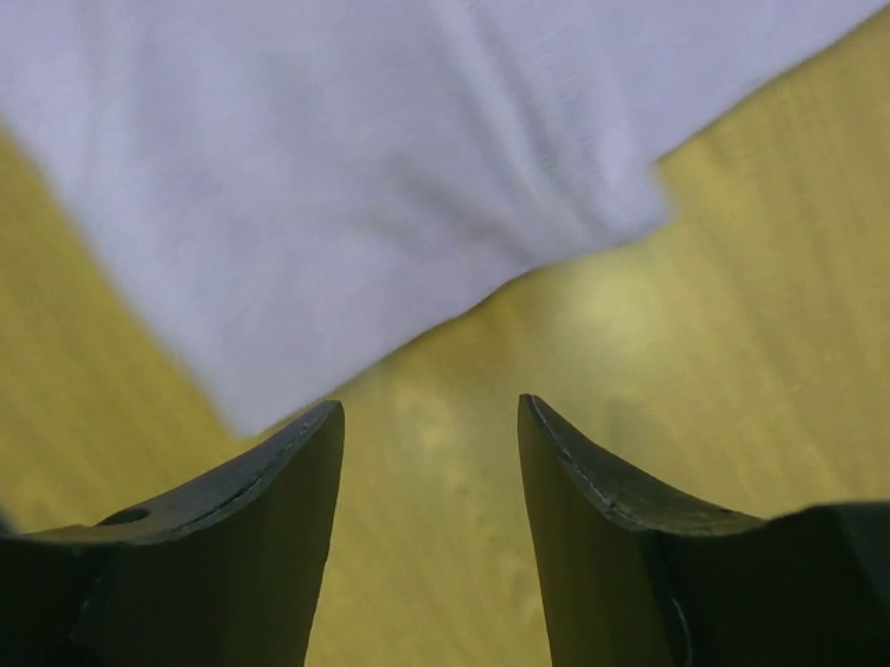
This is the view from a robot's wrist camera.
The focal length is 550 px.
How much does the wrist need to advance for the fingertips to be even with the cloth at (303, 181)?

around 7.8 centimeters

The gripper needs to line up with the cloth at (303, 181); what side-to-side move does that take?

4.3 centimeters left

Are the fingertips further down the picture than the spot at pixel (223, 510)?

no

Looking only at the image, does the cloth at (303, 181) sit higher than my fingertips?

yes

